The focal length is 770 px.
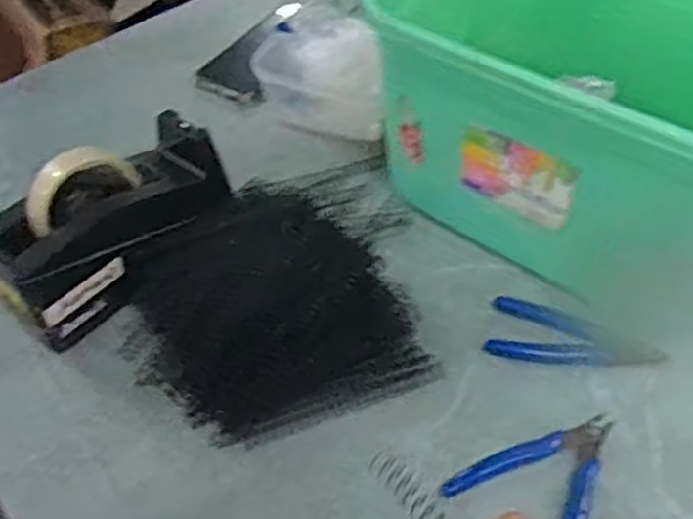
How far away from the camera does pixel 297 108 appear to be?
79.5 cm

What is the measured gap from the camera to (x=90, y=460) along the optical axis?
21.69 inches

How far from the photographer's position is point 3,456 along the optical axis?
0.574m

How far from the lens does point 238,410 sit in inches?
21.69

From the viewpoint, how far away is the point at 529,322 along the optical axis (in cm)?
60.4

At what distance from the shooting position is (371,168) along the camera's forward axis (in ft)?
2.421

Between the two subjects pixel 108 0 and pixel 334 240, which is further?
pixel 108 0

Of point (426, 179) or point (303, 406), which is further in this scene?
point (426, 179)

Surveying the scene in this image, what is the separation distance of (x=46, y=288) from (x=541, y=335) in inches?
15.00

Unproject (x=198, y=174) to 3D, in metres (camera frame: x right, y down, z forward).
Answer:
(-0.125, -0.072, 0.650)

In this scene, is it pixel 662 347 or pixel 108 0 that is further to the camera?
pixel 108 0

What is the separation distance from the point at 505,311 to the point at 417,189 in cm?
12.7

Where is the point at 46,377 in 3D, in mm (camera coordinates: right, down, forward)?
(-242, 95, 609)

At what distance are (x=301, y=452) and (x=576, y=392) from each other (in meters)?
0.202

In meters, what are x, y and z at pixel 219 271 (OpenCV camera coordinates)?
(-0.094, 0.009, 0.568)

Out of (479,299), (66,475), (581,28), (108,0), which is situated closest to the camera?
(66,475)

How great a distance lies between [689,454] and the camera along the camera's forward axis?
1.718ft

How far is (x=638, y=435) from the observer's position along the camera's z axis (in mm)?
531

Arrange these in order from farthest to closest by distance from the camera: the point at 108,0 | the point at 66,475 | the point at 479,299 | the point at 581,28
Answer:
the point at 108,0 > the point at 581,28 > the point at 479,299 > the point at 66,475

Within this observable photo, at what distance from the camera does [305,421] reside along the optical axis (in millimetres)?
551

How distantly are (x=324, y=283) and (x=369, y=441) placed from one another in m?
0.122

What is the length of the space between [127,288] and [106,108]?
43.3 centimetres
